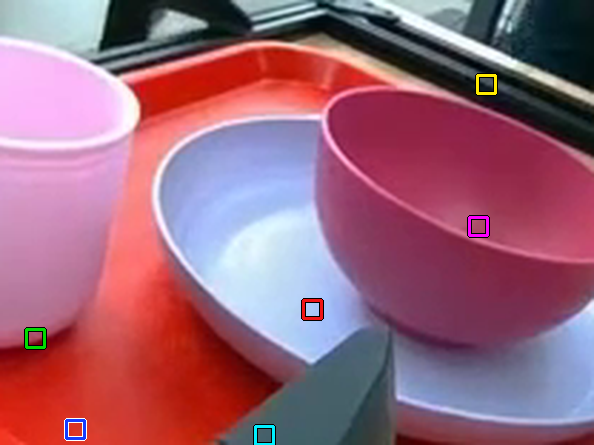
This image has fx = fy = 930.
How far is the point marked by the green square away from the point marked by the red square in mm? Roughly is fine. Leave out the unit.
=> 121
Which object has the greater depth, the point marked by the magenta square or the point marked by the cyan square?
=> point marked by the magenta square
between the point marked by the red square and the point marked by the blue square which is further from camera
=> point marked by the red square
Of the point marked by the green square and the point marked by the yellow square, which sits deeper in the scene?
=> point marked by the yellow square
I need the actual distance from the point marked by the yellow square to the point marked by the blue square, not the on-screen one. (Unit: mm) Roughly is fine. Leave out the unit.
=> 533
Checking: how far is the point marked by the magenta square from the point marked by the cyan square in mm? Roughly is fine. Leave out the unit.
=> 394
